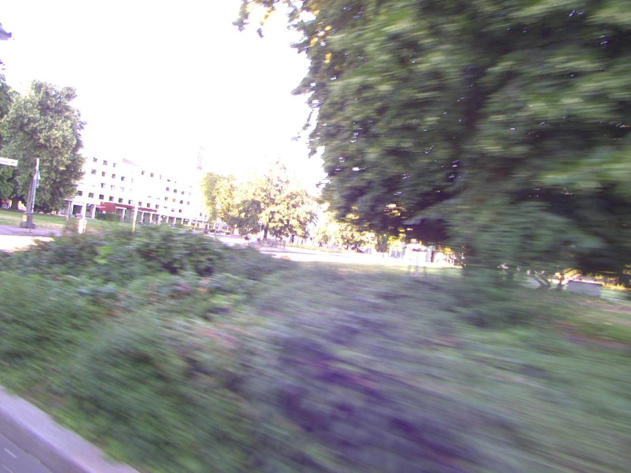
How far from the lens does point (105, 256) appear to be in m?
5.56

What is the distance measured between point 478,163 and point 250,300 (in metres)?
3.41

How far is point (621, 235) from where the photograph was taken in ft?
14.9

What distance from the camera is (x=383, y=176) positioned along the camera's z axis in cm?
732

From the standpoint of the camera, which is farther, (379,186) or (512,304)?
(379,186)

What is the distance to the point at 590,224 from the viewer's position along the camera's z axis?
469 centimetres

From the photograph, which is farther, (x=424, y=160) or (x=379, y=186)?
(x=379, y=186)

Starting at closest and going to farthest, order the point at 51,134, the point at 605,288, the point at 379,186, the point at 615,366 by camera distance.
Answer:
the point at 615,366 < the point at 605,288 < the point at 379,186 < the point at 51,134

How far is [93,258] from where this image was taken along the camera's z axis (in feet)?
18.4

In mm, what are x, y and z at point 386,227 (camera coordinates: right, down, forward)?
(1929, -231, 10873)

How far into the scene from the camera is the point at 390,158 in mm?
5069

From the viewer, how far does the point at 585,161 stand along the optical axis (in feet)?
12.1

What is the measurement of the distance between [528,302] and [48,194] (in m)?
29.3

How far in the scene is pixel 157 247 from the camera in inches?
233

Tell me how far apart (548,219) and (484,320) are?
1.37m

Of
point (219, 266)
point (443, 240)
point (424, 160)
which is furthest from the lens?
point (443, 240)

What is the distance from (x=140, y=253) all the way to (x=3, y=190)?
43.8 m

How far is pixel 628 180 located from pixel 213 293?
431 centimetres

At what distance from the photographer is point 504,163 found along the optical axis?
194 inches

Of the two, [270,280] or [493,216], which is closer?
[493,216]

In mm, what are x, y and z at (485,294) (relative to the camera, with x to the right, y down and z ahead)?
(1560, 519, 3681)

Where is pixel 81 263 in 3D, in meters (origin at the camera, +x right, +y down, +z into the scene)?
(-3.51, 0.39, 5.62)

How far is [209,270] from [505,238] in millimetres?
4579
